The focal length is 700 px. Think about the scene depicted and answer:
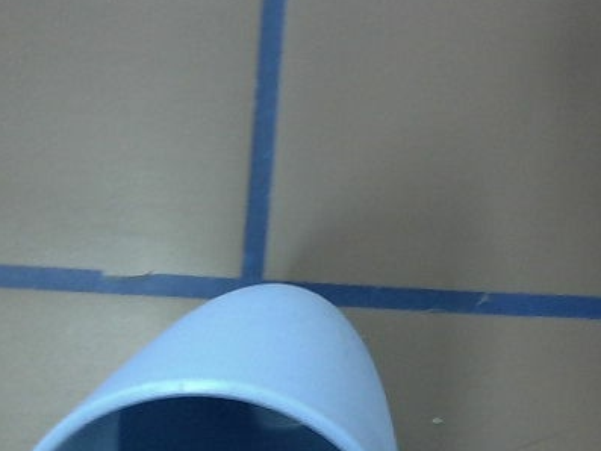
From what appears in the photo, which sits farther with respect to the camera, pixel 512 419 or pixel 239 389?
pixel 512 419

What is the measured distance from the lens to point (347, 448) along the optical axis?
134 millimetres

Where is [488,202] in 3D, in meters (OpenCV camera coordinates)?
(0.081, -0.010, 0.300)

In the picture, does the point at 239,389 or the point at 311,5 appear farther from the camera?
the point at 311,5

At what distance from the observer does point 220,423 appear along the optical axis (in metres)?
0.232

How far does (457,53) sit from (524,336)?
127 millimetres

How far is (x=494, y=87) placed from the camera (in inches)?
11.66

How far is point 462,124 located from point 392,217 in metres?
0.049

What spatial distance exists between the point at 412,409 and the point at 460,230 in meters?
0.083

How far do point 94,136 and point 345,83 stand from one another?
0.107 meters

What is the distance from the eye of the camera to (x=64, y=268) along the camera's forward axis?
30.4 cm

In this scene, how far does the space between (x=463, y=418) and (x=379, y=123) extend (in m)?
0.136

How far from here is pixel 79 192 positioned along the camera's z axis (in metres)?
0.302

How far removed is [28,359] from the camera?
30.7 cm

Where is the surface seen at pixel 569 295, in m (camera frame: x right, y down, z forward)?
(0.119, 0.031, 0.303)

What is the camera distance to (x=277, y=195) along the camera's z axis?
0.301 meters

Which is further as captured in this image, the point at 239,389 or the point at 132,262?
the point at 132,262

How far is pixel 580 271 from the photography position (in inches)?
11.88

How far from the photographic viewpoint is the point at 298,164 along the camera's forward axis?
0.984 feet

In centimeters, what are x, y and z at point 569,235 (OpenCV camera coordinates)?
(11.8, 0.4, 30.1)

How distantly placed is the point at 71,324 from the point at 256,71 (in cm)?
13.4
